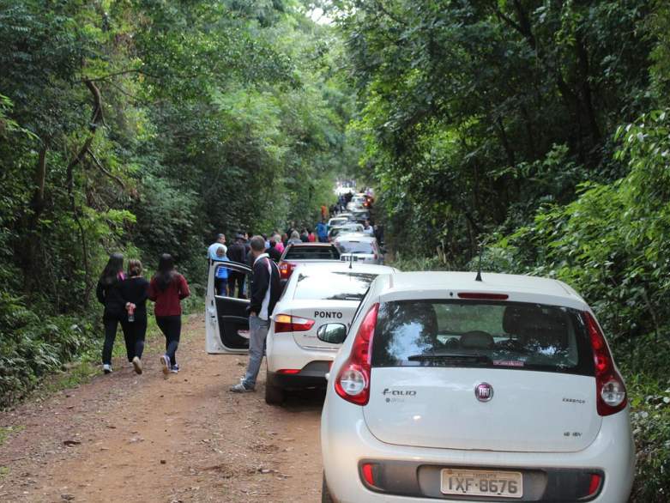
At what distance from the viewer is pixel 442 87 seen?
19405 millimetres

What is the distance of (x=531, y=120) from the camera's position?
19.9m

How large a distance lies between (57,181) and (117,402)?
8458 mm

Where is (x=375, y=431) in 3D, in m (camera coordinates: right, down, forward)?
(0.23, 1.01, 4.85)

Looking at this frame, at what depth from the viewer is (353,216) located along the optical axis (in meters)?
51.1

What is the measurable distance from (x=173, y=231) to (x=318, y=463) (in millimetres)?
21000

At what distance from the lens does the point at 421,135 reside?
2301 centimetres

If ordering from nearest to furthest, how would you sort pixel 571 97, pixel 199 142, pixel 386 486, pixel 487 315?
pixel 386 486 < pixel 487 315 < pixel 571 97 < pixel 199 142

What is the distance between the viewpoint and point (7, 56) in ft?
44.4

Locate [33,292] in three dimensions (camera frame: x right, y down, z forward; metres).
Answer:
(-5.93, 0.80, 16.94)

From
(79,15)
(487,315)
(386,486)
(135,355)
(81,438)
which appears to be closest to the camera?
(386,486)

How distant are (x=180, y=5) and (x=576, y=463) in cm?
1535

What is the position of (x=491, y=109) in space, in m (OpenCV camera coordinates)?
(3.64, -3.30, 20.01)

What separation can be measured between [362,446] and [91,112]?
13.6 m

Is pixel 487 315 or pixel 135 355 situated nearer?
pixel 487 315

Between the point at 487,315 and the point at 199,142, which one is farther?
the point at 199,142

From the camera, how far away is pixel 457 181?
77.0 feet

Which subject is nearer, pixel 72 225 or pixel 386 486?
pixel 386 486

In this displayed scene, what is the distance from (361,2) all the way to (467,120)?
393 cm

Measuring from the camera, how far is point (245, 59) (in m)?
19.4

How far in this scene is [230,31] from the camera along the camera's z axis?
19345mm

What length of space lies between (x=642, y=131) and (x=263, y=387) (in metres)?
5.64

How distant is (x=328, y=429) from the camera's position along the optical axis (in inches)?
203
